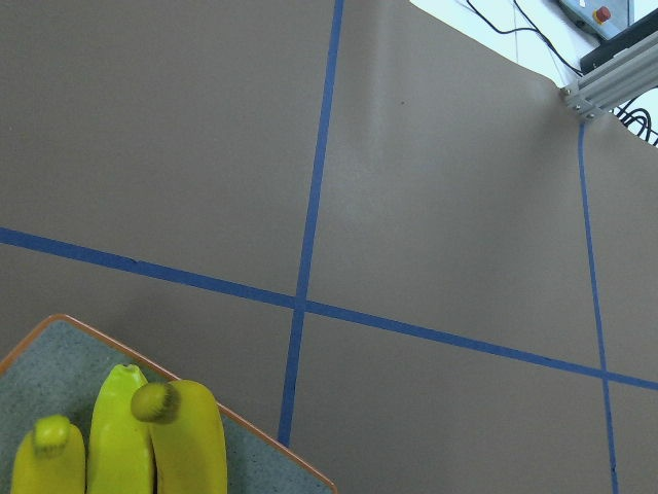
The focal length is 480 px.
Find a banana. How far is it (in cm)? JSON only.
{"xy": [179, 411], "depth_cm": 22.8}
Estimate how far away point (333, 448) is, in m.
0.378
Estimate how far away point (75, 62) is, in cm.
36.3
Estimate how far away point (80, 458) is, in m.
0.234
